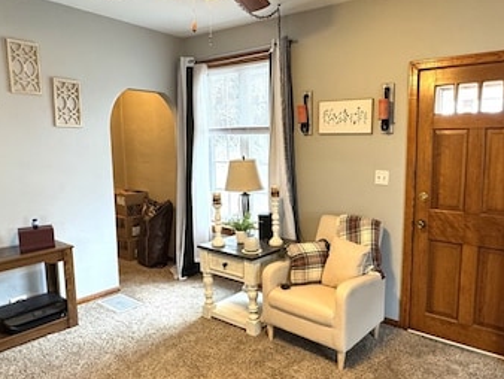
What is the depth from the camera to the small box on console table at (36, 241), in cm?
284.3
